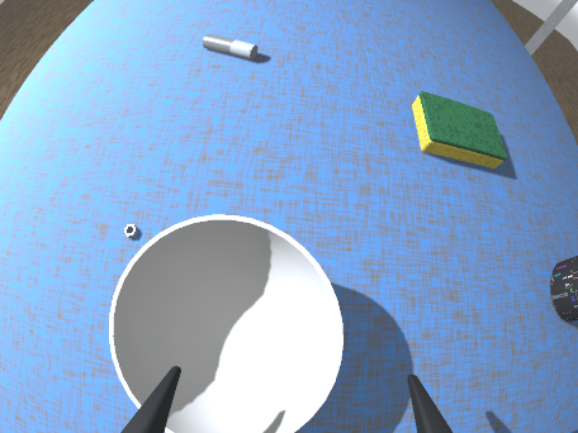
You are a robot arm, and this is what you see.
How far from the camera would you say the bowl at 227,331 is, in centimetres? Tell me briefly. About 19.2 centimetres.
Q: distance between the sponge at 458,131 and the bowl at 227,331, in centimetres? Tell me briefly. Around 28.2 centimetres.
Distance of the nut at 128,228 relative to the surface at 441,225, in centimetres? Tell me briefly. About 27.2 centimetres, straight-line.
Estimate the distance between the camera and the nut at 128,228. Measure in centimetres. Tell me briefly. Somewhere near 21.5 centimetres.
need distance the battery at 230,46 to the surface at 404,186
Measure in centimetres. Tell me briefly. Looks like 24.3 centimetres.
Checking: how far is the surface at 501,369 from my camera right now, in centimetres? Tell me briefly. Roughly 19.1 centimetres.
